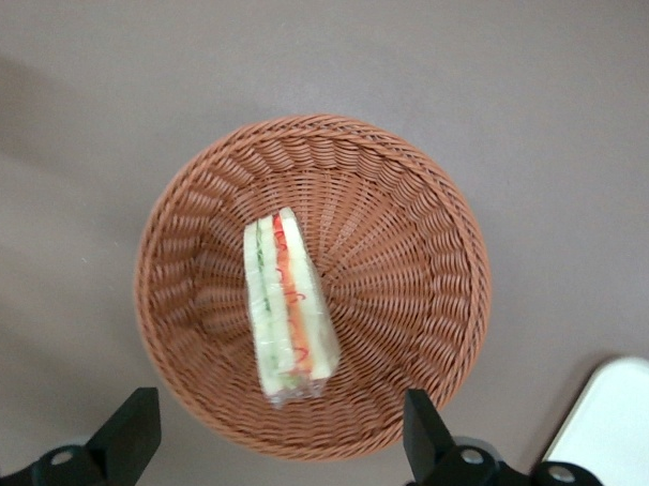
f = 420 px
Swinging the camera right or left: which one points it more at the tray at column 618, row 418?

right

Want the tray at column 618, row 418 farther from the image centre? Push it from which side, left or right?

left

